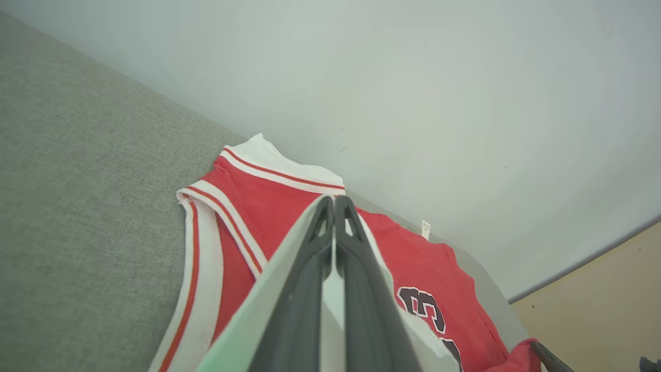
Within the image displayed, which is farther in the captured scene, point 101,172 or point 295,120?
point 295,120

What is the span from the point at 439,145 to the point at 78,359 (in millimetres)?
598

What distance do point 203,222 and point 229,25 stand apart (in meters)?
0.323

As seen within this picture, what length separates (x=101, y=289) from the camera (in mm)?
121

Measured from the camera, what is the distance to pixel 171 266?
0.151 metres

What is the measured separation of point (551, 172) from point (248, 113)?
757mm

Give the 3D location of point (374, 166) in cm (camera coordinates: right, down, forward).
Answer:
(9.8, -7.0, 55.2)

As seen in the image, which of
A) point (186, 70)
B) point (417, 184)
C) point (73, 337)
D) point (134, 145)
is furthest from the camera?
point (417, 184)

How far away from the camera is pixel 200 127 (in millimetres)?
287

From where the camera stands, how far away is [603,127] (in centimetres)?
55.1

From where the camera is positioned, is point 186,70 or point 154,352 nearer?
point 154,352

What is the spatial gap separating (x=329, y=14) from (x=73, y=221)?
40.3cm

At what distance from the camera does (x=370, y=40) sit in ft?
1.312

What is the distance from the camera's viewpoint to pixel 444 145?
0.549m

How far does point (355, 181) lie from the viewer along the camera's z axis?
0.569 m

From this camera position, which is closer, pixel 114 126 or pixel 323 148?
pixel 114 126

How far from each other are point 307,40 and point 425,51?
0.206 meters

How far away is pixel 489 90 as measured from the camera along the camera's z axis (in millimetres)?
483

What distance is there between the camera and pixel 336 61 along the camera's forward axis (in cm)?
41.0

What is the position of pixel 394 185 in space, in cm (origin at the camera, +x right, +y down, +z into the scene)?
(15.5, -3.0, 59.6)

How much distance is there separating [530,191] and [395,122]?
0.483 metres

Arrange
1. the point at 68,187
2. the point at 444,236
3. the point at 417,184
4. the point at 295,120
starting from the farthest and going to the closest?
the point at 444,236, the point at 417,184, the point at 295,120, the point at 68,187

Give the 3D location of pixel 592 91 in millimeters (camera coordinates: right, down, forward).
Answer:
(556, -226, 489)
